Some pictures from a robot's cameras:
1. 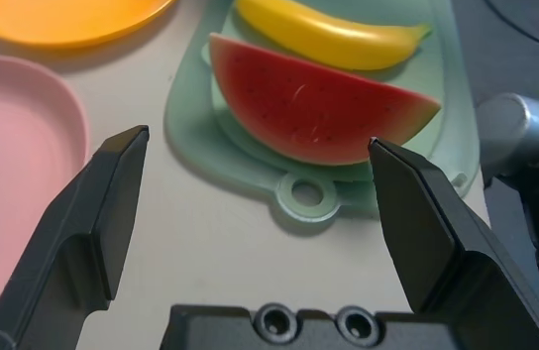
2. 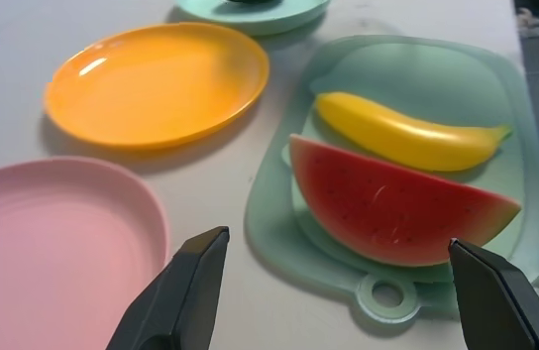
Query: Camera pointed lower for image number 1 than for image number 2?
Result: yes
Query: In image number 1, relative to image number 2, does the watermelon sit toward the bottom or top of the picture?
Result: top
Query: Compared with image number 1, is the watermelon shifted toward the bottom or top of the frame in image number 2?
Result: bottom
